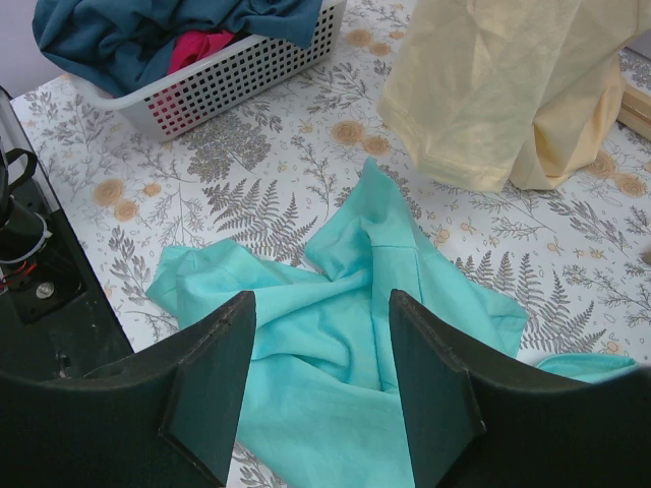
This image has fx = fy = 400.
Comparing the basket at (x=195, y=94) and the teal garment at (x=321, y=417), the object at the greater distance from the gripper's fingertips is the basket.
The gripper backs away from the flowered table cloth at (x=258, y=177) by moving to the right.
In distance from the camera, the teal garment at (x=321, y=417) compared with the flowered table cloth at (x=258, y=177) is closer.
